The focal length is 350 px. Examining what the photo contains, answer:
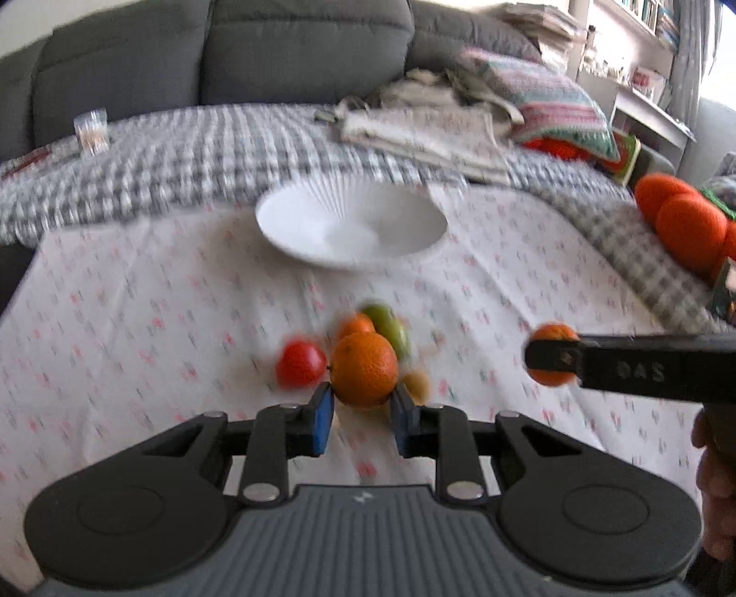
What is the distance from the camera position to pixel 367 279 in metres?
0.347

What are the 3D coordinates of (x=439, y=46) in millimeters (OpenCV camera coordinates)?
(222, -772, 837)

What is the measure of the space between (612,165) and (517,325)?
746mm

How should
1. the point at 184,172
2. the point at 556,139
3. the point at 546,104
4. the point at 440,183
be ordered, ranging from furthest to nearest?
1. the point at 556,139
2. the point at 546,104
3. the point at 440,183
4. the point at 184,172

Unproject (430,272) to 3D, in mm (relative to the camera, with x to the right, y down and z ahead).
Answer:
(67, -28, 369)

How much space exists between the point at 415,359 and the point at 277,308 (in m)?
0.128

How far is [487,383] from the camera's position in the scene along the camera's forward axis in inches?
10.33

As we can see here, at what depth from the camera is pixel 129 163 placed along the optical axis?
1.283 ft

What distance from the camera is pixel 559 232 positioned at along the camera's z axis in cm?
44.8

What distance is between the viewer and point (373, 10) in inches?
28.98

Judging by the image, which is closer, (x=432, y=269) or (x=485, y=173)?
(x=432, y=269)

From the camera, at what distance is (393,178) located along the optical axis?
495 mm

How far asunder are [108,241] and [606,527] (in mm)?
507

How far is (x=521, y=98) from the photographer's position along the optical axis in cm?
62.6

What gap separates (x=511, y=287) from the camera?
368 mm

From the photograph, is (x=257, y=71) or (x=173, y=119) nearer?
(x=173, y=119)

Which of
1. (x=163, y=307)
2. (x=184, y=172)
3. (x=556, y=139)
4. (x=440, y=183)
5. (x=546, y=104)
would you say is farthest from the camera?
(x=556, y=139)

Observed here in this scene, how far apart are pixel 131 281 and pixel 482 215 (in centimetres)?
46.7

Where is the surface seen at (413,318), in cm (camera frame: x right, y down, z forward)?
(4.1, 1.8, 31.3)

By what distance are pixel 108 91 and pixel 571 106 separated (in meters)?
1.183

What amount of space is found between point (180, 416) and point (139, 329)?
106 mm

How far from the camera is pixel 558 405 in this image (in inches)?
9.84

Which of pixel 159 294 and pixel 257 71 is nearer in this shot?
pixel 159 294
